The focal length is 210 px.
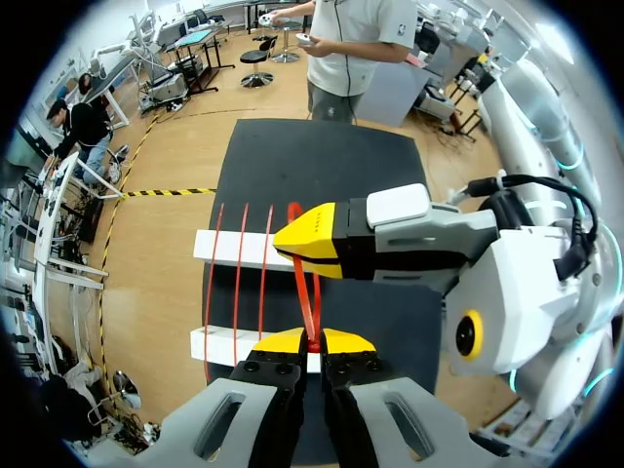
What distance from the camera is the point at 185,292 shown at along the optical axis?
1144 millimetres

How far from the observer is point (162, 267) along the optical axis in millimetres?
1159

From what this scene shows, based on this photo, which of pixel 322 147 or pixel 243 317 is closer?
pixel 243 317

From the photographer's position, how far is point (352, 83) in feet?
1.98

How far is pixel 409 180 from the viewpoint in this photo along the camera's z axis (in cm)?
63.2

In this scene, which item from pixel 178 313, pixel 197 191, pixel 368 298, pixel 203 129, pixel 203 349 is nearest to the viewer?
pixel 203 349

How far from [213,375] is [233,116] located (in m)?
1.95

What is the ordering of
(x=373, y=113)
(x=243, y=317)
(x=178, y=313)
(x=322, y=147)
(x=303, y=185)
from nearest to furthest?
(x=243, y=317) → (x=303, y=185) → (x=322, y=147) → (x=178, y=313) → (x=373, y=113)

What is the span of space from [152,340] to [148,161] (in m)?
1.55

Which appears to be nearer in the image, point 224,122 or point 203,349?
point 203,349

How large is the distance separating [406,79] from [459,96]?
1992 millimetres

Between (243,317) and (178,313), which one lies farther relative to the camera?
(178,313)

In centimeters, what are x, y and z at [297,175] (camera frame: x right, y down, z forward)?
(-5.5, -19.4, 58.5)

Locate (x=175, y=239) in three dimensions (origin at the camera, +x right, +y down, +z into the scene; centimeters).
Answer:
(-100.8, -1.1, 122.3)

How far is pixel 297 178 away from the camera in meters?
0.58

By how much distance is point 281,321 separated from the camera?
1.571 feet

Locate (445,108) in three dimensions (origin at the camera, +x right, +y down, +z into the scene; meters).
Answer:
(1.442, -1.488, 1.631)

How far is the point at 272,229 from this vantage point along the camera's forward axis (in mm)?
536

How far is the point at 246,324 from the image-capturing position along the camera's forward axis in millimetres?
466

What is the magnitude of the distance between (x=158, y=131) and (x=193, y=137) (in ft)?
1.86

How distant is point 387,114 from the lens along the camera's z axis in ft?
5.30

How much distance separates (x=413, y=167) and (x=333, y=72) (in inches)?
17.99

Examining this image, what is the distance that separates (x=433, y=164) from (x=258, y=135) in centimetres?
177.7
